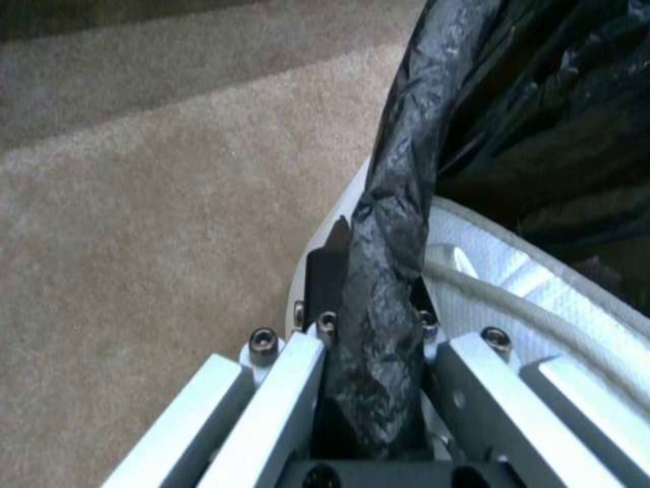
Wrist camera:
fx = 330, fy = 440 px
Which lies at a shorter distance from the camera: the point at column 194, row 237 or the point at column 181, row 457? point at column 181, row 457
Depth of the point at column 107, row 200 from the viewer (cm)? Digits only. 40.7
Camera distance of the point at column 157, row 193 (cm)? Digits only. 43.0
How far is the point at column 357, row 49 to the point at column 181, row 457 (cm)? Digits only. 66.3
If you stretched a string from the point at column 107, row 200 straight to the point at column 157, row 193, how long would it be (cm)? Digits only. 5.6
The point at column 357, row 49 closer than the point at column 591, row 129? No
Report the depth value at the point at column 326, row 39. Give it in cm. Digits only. 62.3
